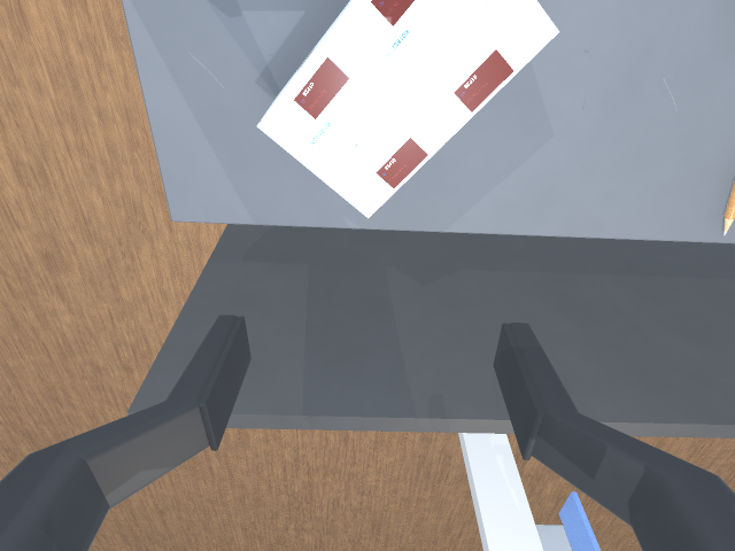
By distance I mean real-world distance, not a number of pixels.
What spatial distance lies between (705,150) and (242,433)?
7.099 ft

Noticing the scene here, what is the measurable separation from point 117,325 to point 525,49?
1.860 metres

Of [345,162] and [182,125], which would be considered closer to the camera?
[345,162]

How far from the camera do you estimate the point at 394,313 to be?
0.509m

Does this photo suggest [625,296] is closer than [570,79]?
No

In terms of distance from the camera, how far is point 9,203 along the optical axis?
56.41 inches

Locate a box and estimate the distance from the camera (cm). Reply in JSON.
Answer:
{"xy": [399, 87], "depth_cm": 28.3}

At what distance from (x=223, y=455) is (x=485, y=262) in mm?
2090

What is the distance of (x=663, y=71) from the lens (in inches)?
14.18

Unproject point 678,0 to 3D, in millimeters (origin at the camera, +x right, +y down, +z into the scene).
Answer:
(237, -210, 332)

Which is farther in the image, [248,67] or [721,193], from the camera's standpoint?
[721,193]

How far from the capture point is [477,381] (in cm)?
42.9

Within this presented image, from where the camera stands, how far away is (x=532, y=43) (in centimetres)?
27.0

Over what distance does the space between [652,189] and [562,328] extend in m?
0.174

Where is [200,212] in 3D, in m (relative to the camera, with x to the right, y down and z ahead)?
(-0.164, -0.061, 0.427)

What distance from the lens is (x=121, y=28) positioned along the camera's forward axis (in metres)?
1.153

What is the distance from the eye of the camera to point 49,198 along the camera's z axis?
1.423 meters

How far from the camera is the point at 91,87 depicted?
1.235 meters
